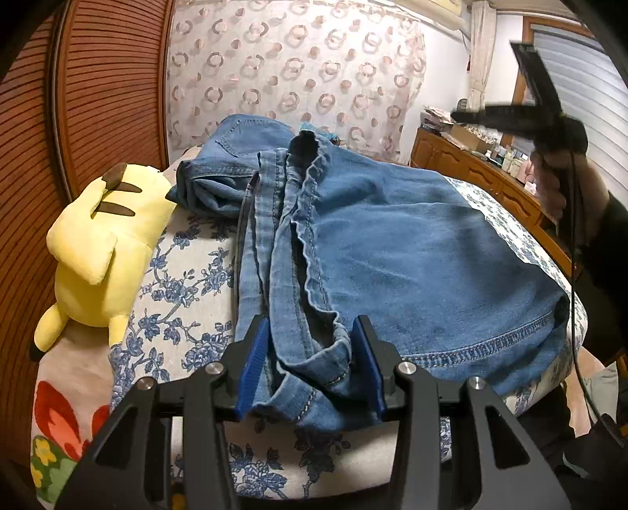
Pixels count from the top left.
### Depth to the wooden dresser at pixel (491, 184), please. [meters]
1.249 m, roughly.

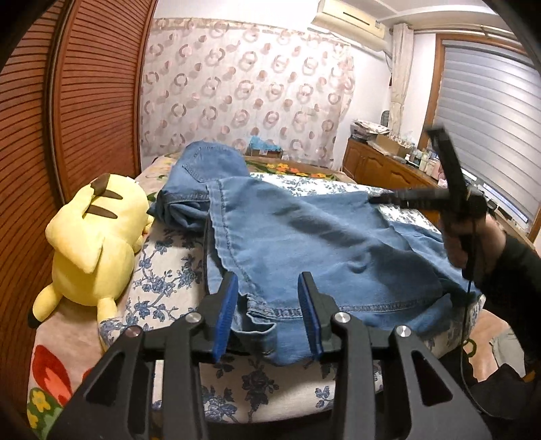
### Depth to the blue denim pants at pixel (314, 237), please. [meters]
0.256 m, roughly.

